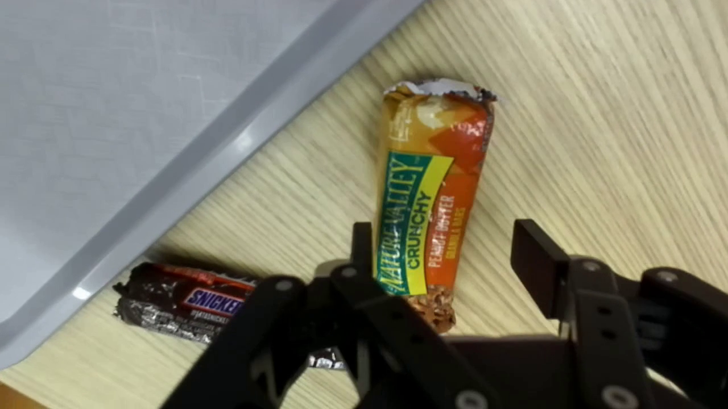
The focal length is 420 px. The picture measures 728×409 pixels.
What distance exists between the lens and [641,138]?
178 millimetres

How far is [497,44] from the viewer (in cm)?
16.2

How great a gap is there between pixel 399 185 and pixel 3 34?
16.5 cm

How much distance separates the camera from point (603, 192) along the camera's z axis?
0.189 m

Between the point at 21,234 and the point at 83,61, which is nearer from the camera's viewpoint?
the point at 83,61

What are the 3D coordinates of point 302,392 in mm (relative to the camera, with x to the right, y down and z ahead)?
(-40, 118, 255)

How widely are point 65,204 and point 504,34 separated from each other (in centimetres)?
20.9

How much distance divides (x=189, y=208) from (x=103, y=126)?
0.051 meters

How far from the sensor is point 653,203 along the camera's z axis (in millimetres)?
191

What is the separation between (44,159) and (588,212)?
0.249 m

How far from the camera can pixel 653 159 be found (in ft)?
0.596

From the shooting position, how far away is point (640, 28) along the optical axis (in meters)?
0.158

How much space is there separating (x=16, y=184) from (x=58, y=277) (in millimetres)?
51

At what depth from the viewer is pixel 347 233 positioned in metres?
0.202

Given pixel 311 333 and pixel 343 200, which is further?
pixel 343 200

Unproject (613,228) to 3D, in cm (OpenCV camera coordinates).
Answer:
(11.7, 1.4, 19.8)

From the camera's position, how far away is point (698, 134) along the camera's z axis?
0.176m

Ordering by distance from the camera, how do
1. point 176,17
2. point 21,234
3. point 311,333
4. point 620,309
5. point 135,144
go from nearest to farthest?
point 620,309
point 311,333
point 176,17
point 135,144
point 21,234

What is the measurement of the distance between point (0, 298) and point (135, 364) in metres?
0.078

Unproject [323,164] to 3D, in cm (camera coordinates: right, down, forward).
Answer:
(-2.0, -1.6, 18.6)

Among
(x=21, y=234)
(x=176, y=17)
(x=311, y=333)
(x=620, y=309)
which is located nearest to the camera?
(x=620, y=309)

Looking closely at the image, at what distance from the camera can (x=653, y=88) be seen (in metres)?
0.168

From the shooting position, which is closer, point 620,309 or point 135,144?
point 620,309
